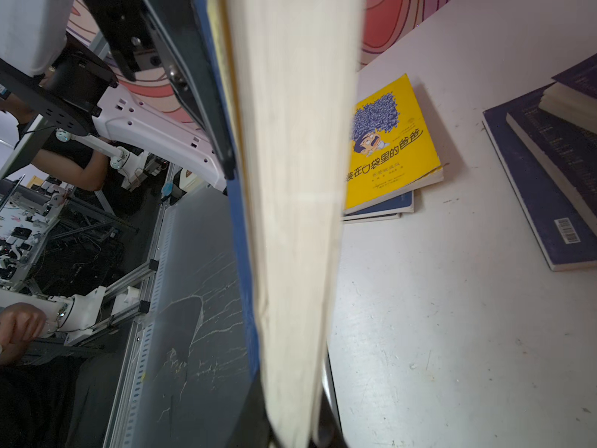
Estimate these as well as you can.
Is the navy book at (571, 246) positioned to the left or right of the gripper in this frame? Right.
What's the range from the camera to the navy book at (571, 246)? Approx. 9.4 in.
